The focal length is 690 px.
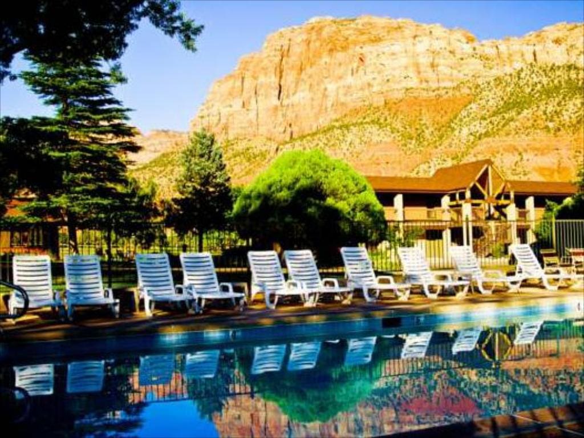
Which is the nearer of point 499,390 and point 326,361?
point 499,390

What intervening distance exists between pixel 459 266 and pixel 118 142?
17.6 m

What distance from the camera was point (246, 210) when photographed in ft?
58.1

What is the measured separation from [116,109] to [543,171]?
57.4 m

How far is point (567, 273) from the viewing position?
49.7 ft

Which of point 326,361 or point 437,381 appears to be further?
point 326,361

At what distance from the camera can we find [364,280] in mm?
12469

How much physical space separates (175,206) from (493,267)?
2153 cm

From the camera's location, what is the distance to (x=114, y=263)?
672 inches

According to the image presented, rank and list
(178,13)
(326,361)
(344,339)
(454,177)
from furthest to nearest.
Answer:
(454,177), (178,13), (344,339), (326,361)

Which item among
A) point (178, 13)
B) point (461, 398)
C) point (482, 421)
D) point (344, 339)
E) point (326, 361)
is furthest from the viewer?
point (178, 13)

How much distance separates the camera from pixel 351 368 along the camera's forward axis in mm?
7637

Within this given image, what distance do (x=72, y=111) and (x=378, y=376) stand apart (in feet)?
73.6

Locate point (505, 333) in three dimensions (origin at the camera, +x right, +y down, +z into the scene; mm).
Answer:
(3138, 1685, 10094)

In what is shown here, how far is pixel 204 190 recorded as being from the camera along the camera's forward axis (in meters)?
42.7

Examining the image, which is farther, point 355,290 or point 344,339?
point 355,290

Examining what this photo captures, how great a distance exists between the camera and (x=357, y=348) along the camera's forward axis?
9008 mm

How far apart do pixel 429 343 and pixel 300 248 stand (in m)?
7.19

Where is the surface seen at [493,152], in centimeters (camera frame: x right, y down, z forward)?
(2124, -702, 7238)

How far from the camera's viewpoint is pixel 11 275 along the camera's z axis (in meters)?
15.0

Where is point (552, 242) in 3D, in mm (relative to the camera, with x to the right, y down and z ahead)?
(10320, 938, 27156)

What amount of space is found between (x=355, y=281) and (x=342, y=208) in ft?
12.9

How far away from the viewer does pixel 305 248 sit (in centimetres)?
1612
